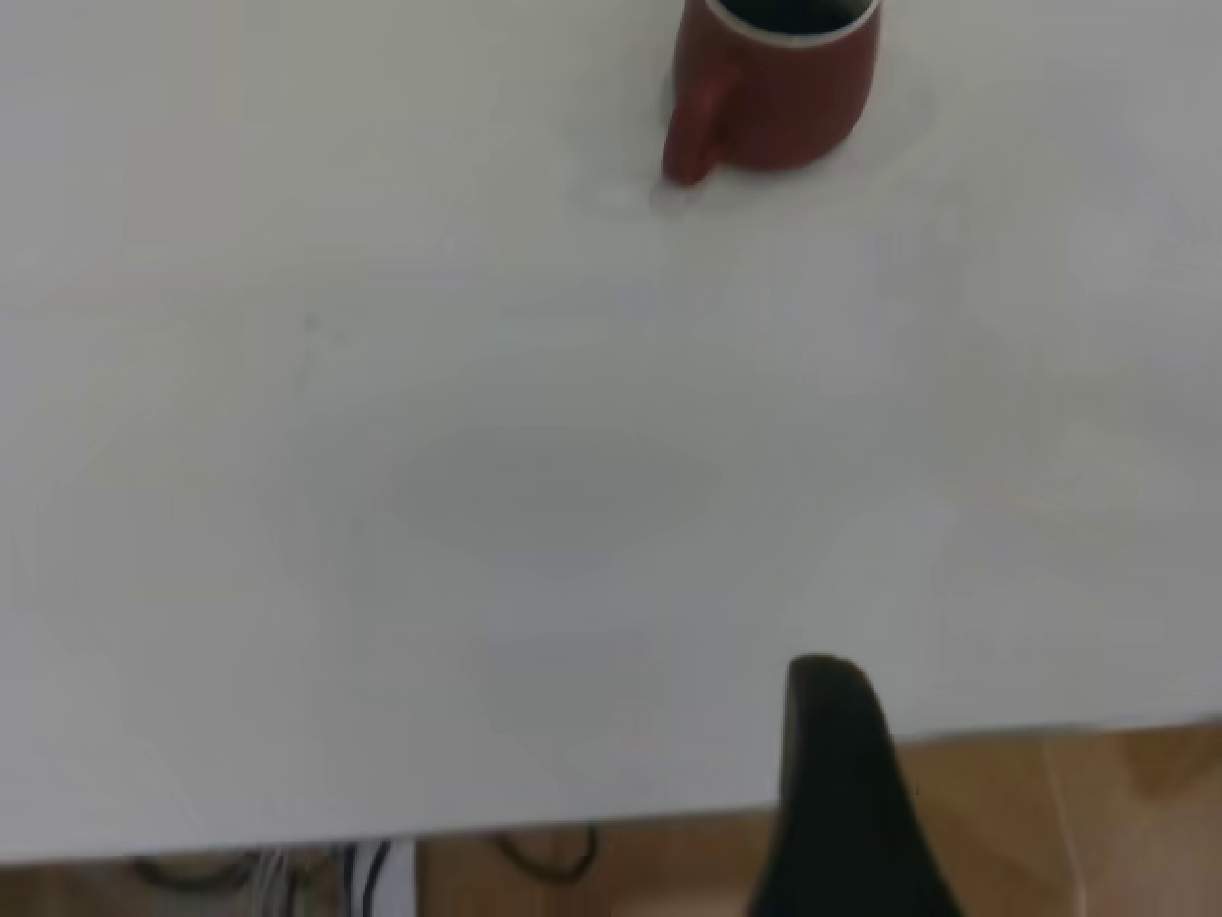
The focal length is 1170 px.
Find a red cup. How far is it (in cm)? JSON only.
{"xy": [766, 100], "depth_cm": 52.1}
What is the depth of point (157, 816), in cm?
46.2
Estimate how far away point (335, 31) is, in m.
0.62
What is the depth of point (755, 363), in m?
0.54
